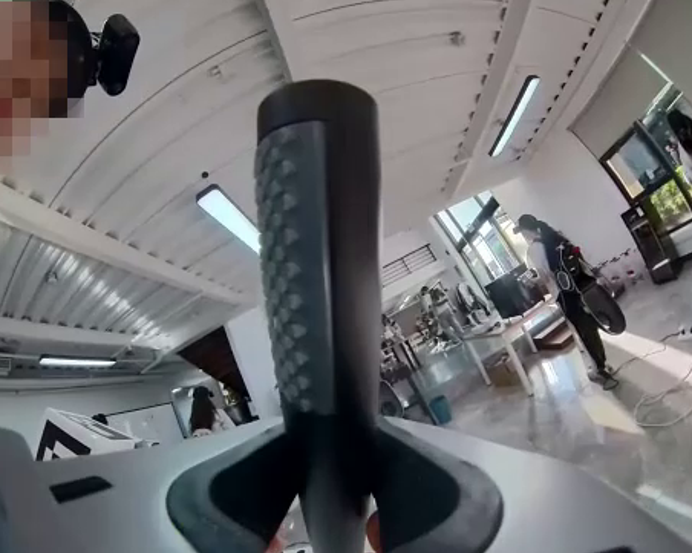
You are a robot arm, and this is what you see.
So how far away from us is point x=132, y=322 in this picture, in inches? Its depth is about 98.7 inches.
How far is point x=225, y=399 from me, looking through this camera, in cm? About 489.2 centimetres.
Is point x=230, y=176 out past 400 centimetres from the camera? No.
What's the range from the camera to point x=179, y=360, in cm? It's roughly 413.5 centimetres from the lens.
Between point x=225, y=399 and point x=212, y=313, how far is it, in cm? 294.6 centimetres
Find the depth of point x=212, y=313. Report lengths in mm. I'd estimate 3484 millimetres.
